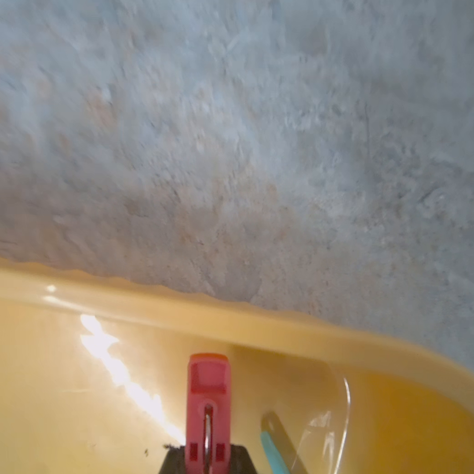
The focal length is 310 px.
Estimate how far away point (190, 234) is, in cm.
12.0
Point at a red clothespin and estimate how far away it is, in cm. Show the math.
Position in the image: (207, 426)
Edge pixels: (186, 447), (230, 448)
Span in pixels = √((230 - 186)² + (448 - 447)²) = 44 px
Physical span ≈ 1.1 cm
Depth = focal length · physical span / span in pixels = 310 · 1.1 / 44 = 7.8 cm
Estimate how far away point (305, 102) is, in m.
0.111
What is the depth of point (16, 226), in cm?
12.3
